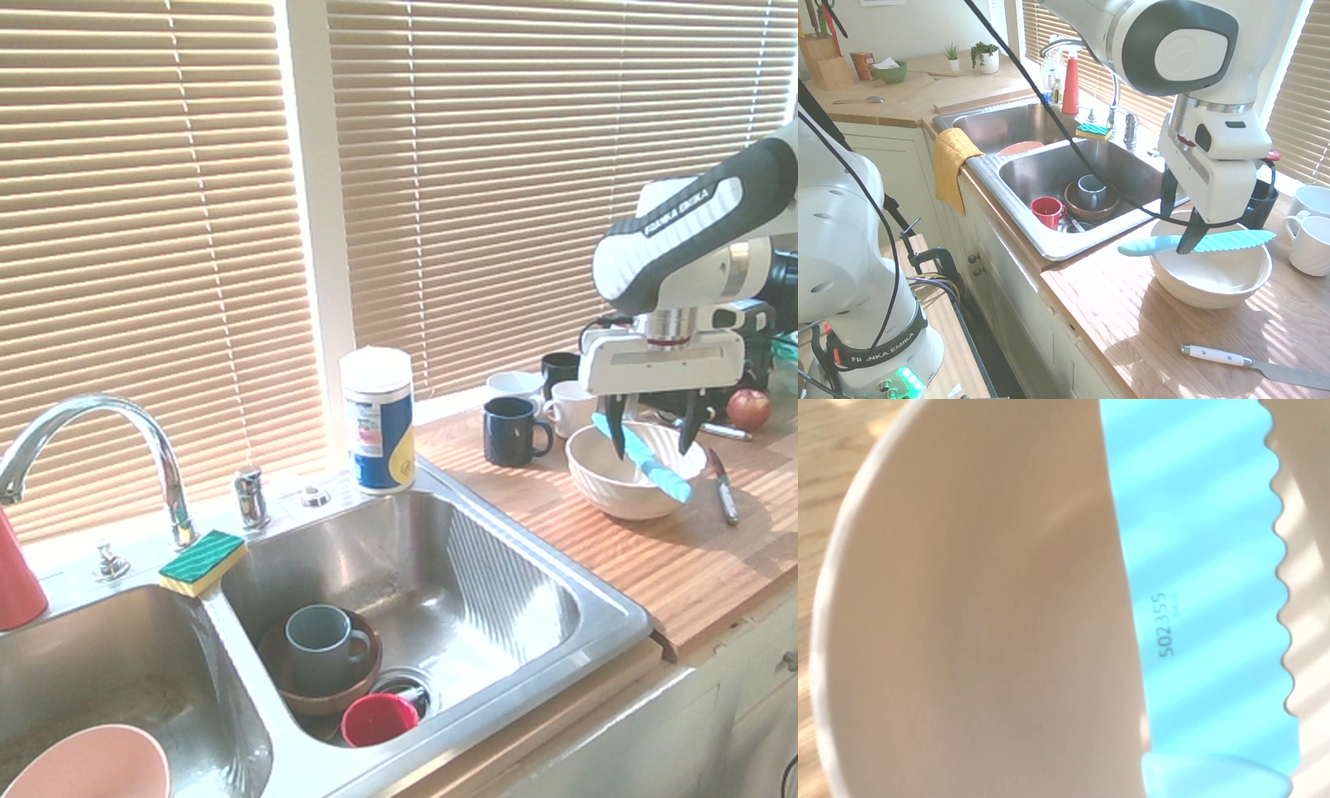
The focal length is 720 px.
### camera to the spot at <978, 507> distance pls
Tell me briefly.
That's 0.227 m.

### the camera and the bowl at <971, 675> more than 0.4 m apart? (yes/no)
no

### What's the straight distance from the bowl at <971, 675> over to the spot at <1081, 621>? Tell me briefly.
Best guess: 0.045 m.

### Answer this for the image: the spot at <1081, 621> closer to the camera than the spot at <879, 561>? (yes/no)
no

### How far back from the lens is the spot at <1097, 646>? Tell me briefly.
Close to 0.259 m.

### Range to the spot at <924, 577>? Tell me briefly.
Roughly 0.217 m.

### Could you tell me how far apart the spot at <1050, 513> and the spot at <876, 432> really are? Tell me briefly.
Looks like 0.071 m.

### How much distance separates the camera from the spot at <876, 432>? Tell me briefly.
I'd estimate 0.265 m.

